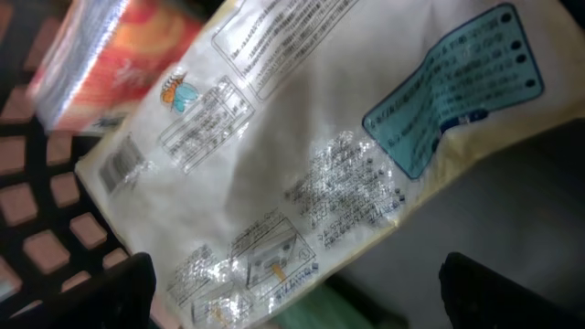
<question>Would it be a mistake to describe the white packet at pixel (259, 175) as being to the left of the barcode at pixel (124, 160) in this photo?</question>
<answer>yes</answer>
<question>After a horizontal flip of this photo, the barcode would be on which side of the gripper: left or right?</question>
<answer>right</answer>
